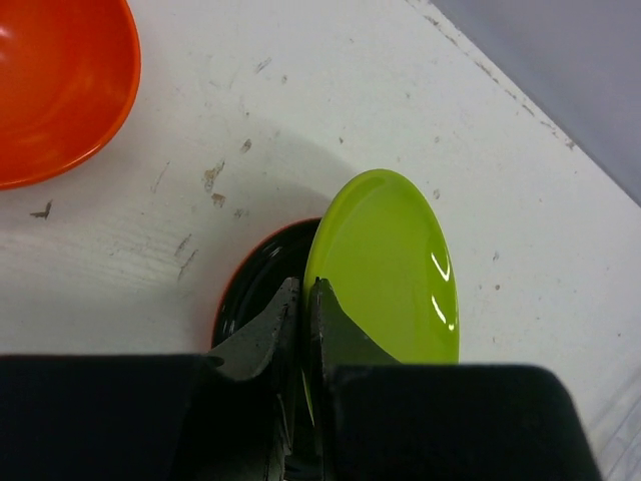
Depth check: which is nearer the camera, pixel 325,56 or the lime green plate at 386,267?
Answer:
It's the lime green plate at 386,267.
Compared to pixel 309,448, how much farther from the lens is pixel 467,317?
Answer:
Approximately 4.6 inches.
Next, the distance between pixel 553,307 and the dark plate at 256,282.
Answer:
Looks like 13.3 inches.
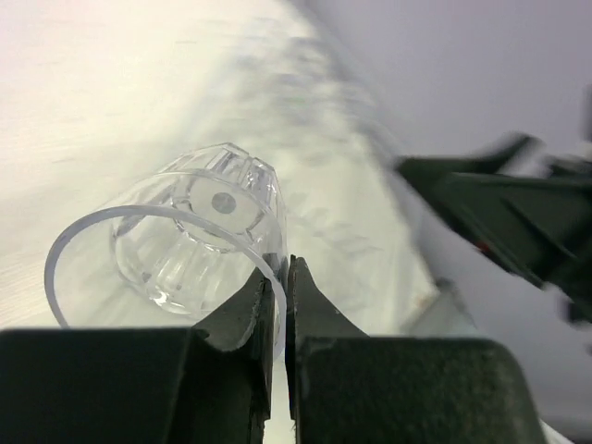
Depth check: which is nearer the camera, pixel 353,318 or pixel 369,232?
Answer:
It's pixel 353,318.
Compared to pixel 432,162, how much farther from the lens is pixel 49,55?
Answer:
Approximately 2.7 inches.
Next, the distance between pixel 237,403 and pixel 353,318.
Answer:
Looks like 18.2 inches.
